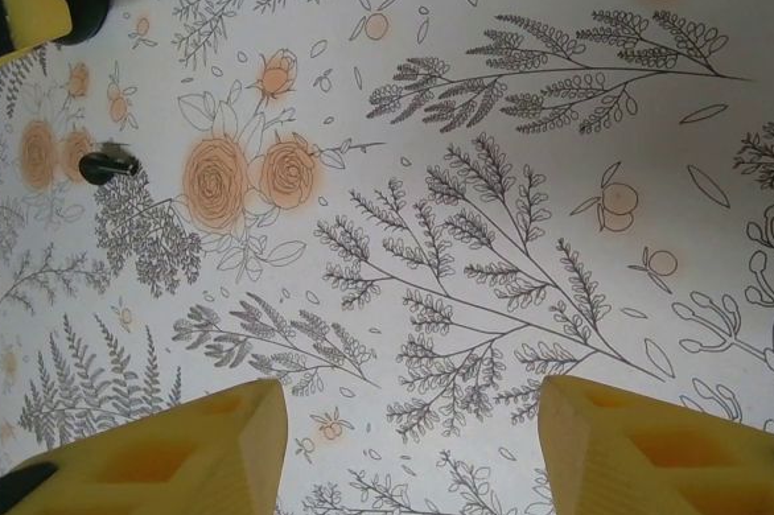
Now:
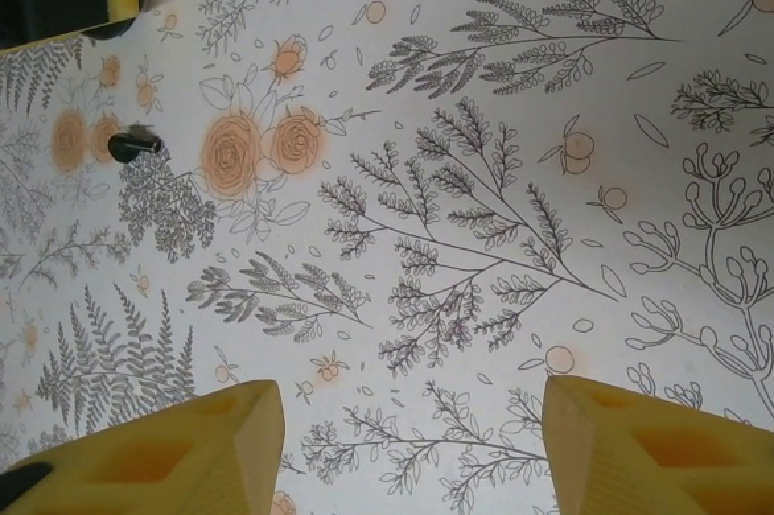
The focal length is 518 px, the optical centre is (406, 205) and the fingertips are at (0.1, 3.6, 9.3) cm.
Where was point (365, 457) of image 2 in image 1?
out of view
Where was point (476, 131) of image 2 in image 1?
[496, 174]
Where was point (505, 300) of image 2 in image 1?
[530, 369]
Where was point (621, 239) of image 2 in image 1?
[669, 311]
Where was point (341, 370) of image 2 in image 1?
[345, 429]
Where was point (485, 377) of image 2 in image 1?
[508, 451]
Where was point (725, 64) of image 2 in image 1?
out of view
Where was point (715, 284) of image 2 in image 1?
out of view
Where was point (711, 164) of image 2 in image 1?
out of view
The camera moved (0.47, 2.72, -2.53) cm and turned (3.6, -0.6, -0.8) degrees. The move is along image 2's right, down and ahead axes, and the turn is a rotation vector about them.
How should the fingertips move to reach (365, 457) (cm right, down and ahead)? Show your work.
Match in image 1: out of view, so can't triangulate
Depth ~ 20.3 cm
Right of the camera = (x - centre x) * depth / focal length = (365 - 406) * 20.3 / 518 = -1.6 cm
Down from the camera = (y - centre y) * depth / focal length = (457 - 205) * 20.3 / 518 = 9.9 cm
Offset = (right, down, depth) - fingertips = (-1.6, 9.9, 20.3) - (0.1, 3.6, 9.3) = (-1.7, 6.3, 11.0) cm
Would the fingertips close on that exact spot? no
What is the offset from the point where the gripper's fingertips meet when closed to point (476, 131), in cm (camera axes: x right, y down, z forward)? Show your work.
Match in image 1: (496, 174)
Lens distortion: small
Without the rotation = (496, 174) rotated by (-3.6, 0.6, 0.8) degrees = (502, 208)
Disparity in y = 208 - 131 = 77 px
Pixels from centre = 208 - 205 = 3 px
Depth = (focal length * move down - pixels from centre * move ahead) / disparity = (518 * 2.72 - 3 * (-2.53)) / 77 = (1408.96 - (-7.59)) / 77 = 1416.55 / 77 = 18.4 cm
Right of the camera = (x - centre x) * depth / focal length = (476 - 406) * 18.4 / 518 = 2.5 cm
Down from the camera = (y - centre y) * depth / focal length = (131 - 205) * 18.4 / 518 = -2.6 cm
Offset = (right, down, depth) - fingertips = (2.5, -2.6, 18.4) - (0.1, 3.6, 9.3) = (2.4, -6.2, 9.1) cm
Would the fingertips close on that exact spot? no
